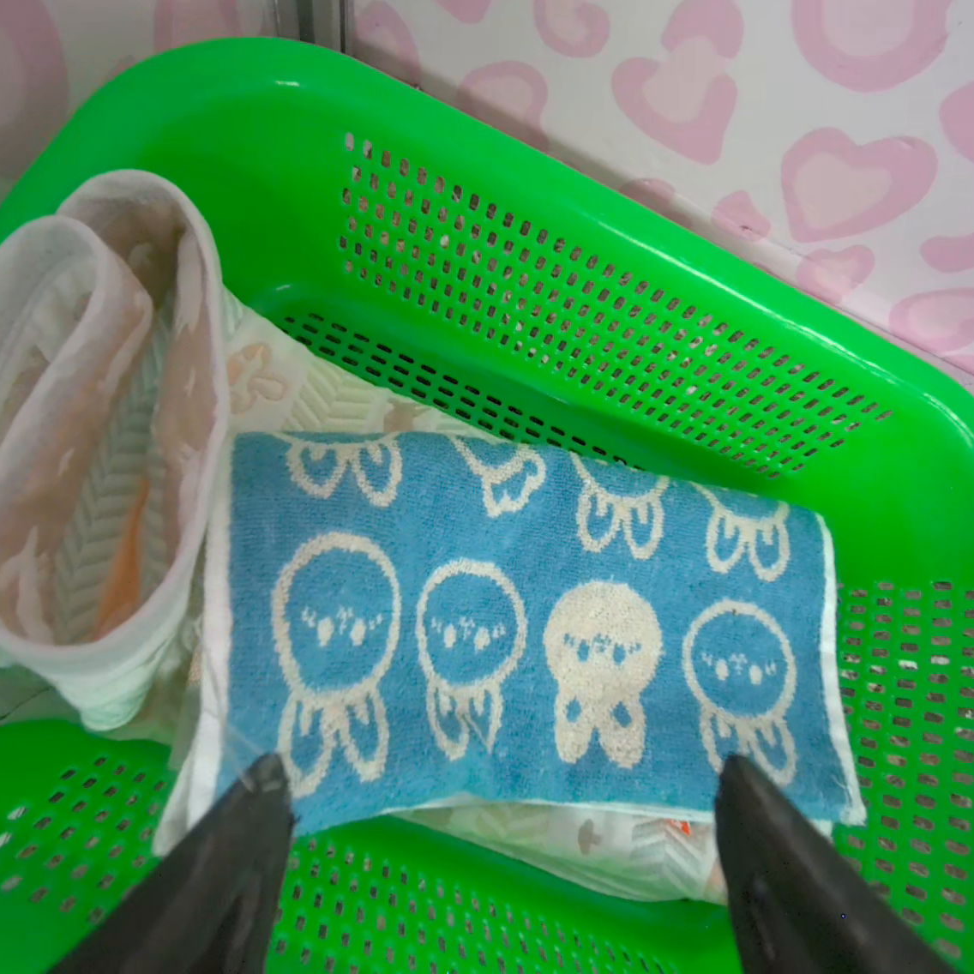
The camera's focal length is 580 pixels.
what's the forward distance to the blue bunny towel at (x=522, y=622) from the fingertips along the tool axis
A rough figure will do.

Around 11 centimetres

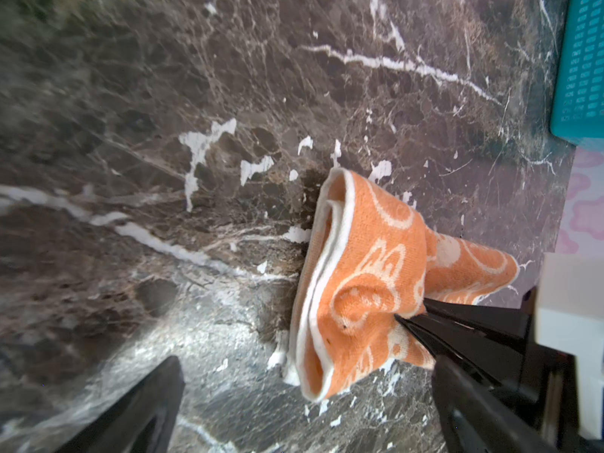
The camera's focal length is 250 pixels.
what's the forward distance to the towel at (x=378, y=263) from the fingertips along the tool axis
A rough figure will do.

Around 7 centimetres

